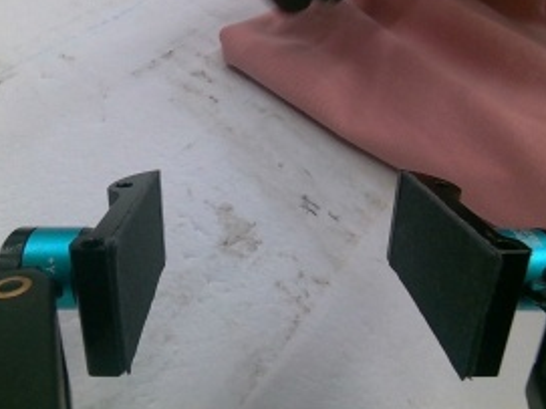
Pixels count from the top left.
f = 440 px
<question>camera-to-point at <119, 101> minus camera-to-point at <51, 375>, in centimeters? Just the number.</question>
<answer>13</answer>
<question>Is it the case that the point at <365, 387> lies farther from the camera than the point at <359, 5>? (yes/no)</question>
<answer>No.</answer>
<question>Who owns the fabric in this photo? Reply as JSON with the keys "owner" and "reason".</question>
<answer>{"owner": null, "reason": "The photo can't show who owns the fabric, so I can't tell."}</answer>
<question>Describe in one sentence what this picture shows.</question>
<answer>A gripper's two black jaws with teal parts are open above a scuffed white surface, with a pink cloth lying towards the upper right.</answer>
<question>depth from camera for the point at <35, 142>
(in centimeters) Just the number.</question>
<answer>16</answer>
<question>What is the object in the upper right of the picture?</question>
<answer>It is a piece of pink cloth.</answer>
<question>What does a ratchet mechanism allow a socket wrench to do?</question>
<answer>It lets the wrench turn a fastener in one direction while the handle swings back freely in the other.</answer>
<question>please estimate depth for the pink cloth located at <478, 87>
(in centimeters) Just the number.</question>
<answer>20</answer>
